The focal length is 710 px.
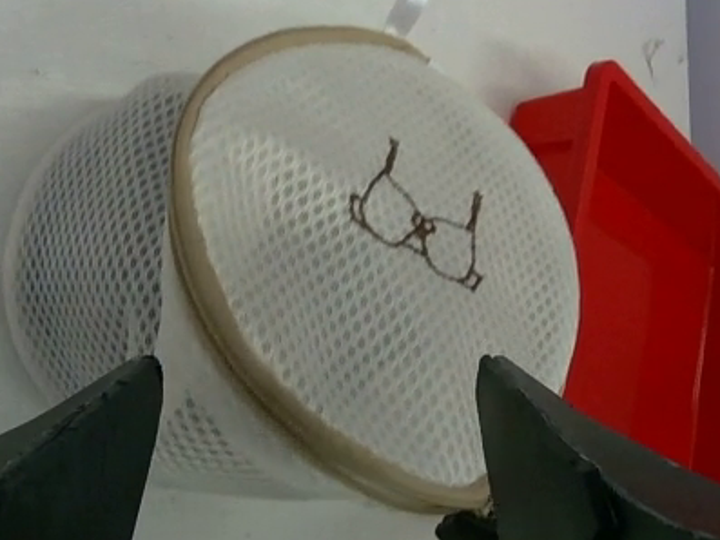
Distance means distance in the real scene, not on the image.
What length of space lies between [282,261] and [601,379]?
47.6 centimetres

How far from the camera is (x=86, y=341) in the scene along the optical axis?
0.23 metres

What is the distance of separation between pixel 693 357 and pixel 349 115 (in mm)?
640

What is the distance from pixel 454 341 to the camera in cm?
22.3

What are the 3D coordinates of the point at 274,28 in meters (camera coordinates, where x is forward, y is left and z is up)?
(0.363, 0.044, 0.126)

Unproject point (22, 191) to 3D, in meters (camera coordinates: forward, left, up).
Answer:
(0.279, 0.134, 0.031)

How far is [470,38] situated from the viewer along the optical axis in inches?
18.75

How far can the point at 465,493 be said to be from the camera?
8.32 inches

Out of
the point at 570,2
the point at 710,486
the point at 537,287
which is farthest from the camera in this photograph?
the point at 570,2

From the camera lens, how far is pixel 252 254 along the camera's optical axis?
0.626ft

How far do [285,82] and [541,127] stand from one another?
30.1cm

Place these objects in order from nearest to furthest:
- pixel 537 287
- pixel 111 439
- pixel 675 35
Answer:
pixel 111 439
pixel 537 287
pixel 675 35

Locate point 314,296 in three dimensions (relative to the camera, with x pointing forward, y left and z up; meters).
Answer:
(0.199, 0.013, -0.007)

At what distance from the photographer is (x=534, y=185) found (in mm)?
266

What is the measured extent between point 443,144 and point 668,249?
1.732 ft

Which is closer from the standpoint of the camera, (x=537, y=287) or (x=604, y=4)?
(x=537, y=287)

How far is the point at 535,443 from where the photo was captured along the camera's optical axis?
0.10m

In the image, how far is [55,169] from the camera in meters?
0.25

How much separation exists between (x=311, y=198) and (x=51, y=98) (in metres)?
0.15

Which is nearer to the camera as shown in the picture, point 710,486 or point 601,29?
point 710,486

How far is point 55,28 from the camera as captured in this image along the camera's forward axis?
0.942ft

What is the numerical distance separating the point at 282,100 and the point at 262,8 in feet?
0.55
